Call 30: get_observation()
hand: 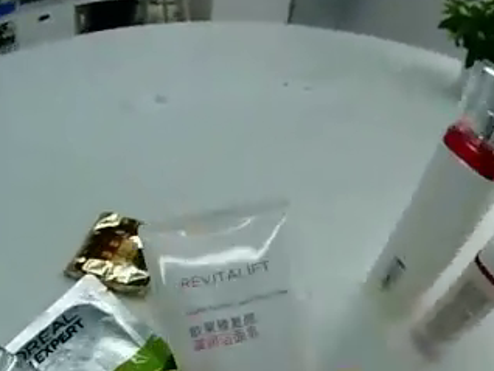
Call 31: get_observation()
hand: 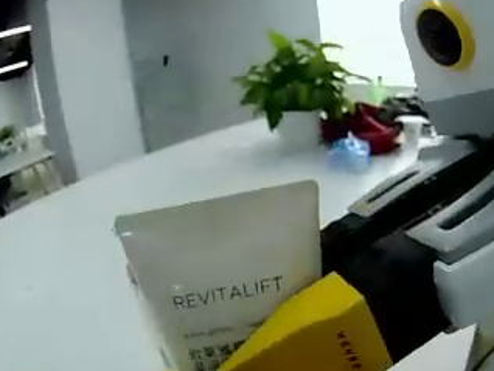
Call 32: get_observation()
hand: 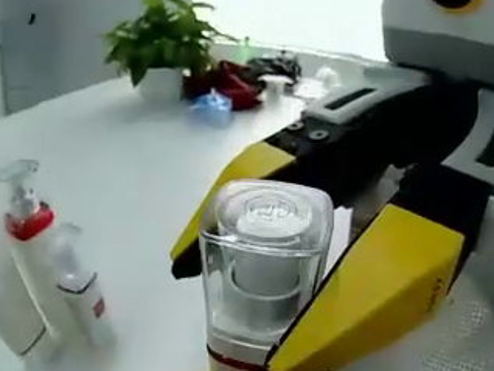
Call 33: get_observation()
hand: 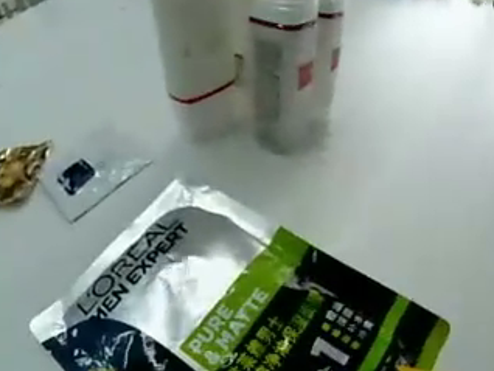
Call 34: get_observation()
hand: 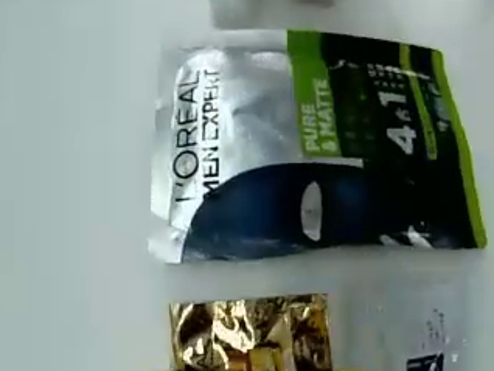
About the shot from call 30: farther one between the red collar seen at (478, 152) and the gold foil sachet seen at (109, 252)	gold foil sachet
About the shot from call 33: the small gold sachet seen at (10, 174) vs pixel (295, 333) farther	small gold sachet seen at (10, 174)
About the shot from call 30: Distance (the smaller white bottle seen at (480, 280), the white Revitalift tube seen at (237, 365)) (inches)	5.0
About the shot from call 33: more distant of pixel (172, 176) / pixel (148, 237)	pixel (172, 176)
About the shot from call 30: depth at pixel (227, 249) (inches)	3.5
